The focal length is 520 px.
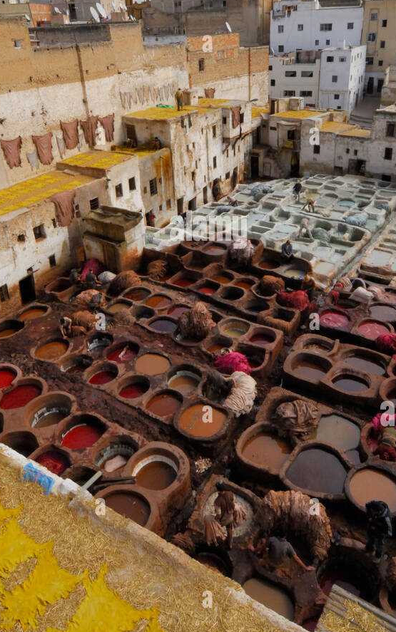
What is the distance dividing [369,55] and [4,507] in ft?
179

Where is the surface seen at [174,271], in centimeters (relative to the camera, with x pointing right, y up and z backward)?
(-105, 203, -2332)

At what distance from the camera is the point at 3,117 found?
2089cm

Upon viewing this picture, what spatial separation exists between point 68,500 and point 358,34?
5337 cm

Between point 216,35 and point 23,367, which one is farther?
point 216,35

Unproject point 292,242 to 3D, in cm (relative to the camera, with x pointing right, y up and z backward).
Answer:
(459, 357, -2466)

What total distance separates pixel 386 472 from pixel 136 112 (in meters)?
22.9

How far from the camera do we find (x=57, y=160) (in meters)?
24.3

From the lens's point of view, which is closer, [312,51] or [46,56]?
[46,56]

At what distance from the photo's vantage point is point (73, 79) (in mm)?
23890

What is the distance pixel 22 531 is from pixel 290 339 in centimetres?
1200

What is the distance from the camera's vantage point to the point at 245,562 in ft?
38.6

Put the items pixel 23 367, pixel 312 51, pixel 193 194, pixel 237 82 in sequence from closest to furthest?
1. pixel 23 367
2. pixel 193 194
3. pixel 237 82
4. pixel 312 51

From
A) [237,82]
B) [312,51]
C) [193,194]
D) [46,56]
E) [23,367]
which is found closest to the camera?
[23,367]

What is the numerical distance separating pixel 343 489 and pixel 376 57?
50.0m

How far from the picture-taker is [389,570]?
37.1 ft

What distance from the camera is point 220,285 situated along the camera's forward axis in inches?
851

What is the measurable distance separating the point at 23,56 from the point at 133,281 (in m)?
10.5

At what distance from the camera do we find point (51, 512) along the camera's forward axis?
9.22m

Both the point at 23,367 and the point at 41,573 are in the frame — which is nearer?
the point at 41,573

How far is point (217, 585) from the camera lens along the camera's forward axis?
8.16 m

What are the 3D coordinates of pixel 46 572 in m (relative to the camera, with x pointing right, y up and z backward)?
(-2.32, -3.91, -8.47)

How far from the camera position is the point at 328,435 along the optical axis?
15086 millimetres
